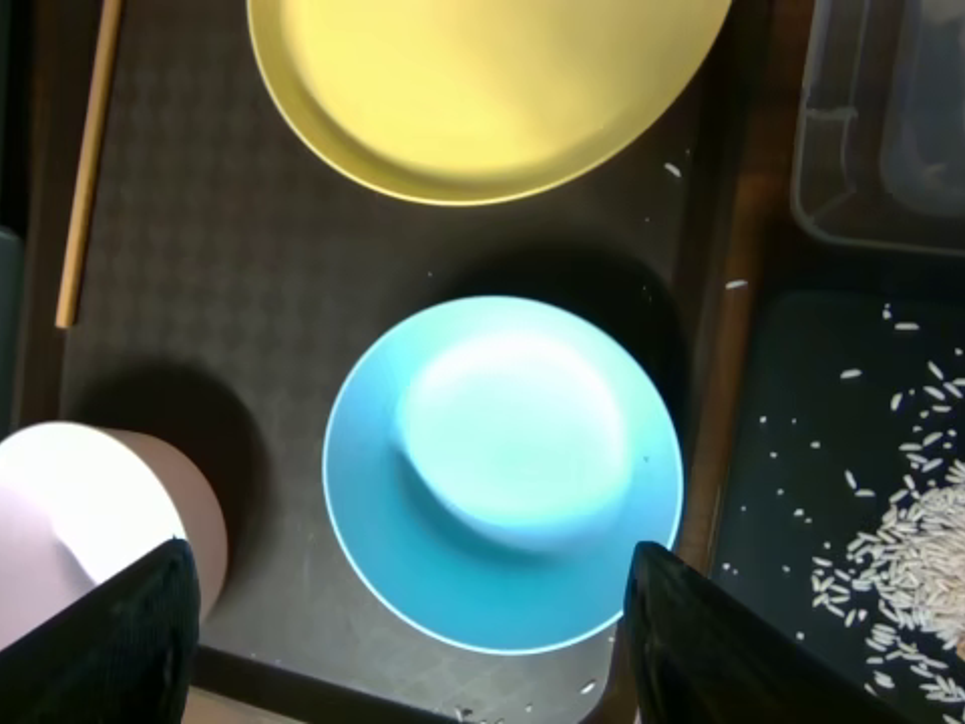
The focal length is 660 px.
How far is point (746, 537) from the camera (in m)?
0.239
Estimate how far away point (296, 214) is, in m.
0.283
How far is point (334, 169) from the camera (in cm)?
27.8
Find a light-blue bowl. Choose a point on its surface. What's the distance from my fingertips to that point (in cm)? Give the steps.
Where the fingertips would meet: at (402, 599), depth ≈ 9.5 cm
Light-blue bowl: at (501, 463), depth ≈ 26.1 cm
Forward = object depth − fingertip depth = 26.1 − 9.5 = 16.6 cm
Right of the fingertips ≈ 3.9 cm
Down from the fingertips ≈ 0.7 cm
Straight-line distance = √(forward² + right² + down²) = √(16.6² + 3.9² + 0.7²) = 17.1 cm
